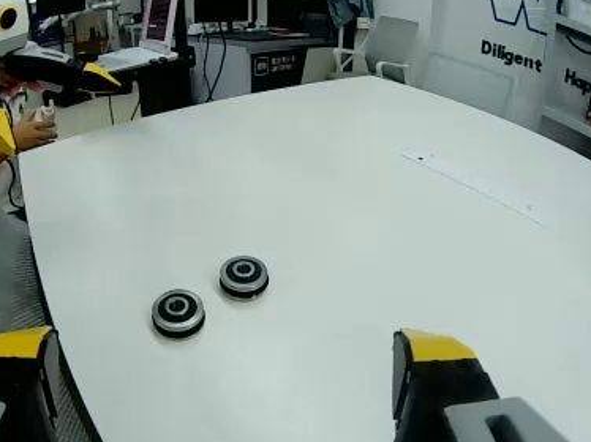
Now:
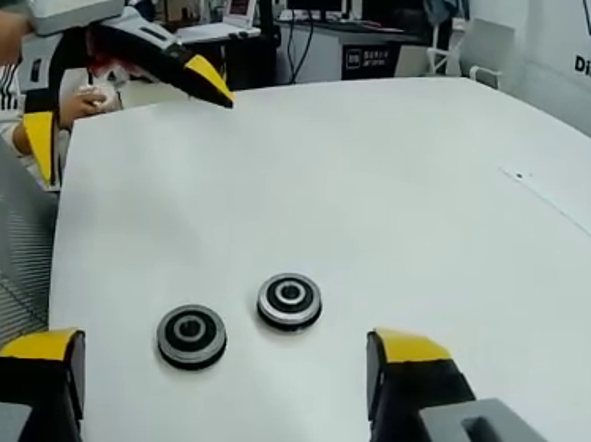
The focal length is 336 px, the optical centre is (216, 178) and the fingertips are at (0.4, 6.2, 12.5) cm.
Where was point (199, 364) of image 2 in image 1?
[188, 332]
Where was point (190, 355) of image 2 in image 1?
[181, 325]
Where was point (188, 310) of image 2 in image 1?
[173, 293]
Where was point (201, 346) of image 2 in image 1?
[187, 317]
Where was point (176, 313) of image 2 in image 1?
[164, 296]
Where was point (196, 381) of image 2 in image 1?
[188, 344]
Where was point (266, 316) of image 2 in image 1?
[228, 288]
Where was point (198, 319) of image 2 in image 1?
[182, 299]
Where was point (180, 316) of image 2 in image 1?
[168, 298]
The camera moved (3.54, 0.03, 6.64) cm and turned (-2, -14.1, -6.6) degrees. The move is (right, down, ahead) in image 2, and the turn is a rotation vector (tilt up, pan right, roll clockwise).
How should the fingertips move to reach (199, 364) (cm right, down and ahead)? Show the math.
Same point in image 1: (188, 332)
Lens distortion: large, but it mostly cancels out here
Corrected for the turn = (188, 332) rotated by (2, 14.1, 6.6) degrees = (254, 319)
Disparity in x = 254 - 199 = 55 px
Pixels from centre = 254 - 216 = 38 px
Depth = (focal length * move right - pixels from centre * move ahead) / disparity = (336 * 3.54 - 38 * 6.64) / 55 = (1189.44 - 252.32) / 55 = 937.12 / 55 = 17.0 cm
Right of the camera ≈ -1.0 cm
Down from the camera ≈ 10.6 cm
Offset = (right, down, depth) - fingertips = (-1.0, 10.6, 17.0) - (0.4, 6.2, 12.5) = (-1.4, 4.4, 4.5) cm
Between the fingers? no
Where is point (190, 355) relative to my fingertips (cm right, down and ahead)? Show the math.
Same point in image 1: (181, 325)
Lens distortion: large, but it mostly cancels out here
Corrected for the turn = (181, 325) rotated by (2, 14.1, 6.6) degrees = (248, 311)
Disparity in x = 248 - 190 = 58 px
Pixels from centre = 248 - 216 = 32 px
Depth = (focal length * move right - pixels from centre * move ahead) / disparity = (336 * 3.54 - 32 * 6.64) / 58 = (1189.44 - 212.48) / 58 = 976.96 / 58 = 16.8 cm
Right of the camera ≈ -1.5 cm
Down from the camera ≈ 9.9 cm
Offset = (right, down, depth) - fingertips = (-1.5, 9.9, 16.8) - (0.4, 6.2, 12.5) = (-1.9, 3.7, 4.3) cm
Between the fingers? no
